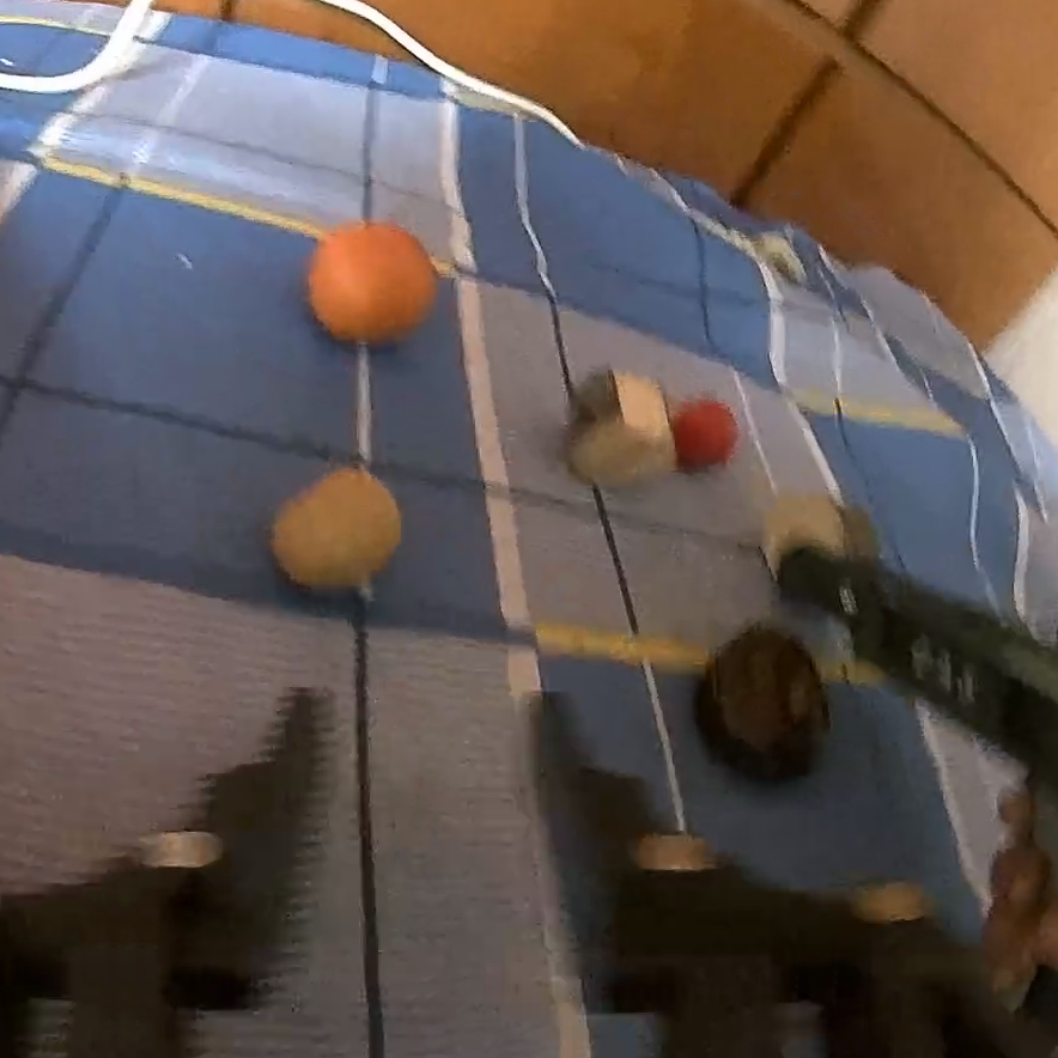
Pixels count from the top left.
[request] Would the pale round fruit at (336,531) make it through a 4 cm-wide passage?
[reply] Yep.
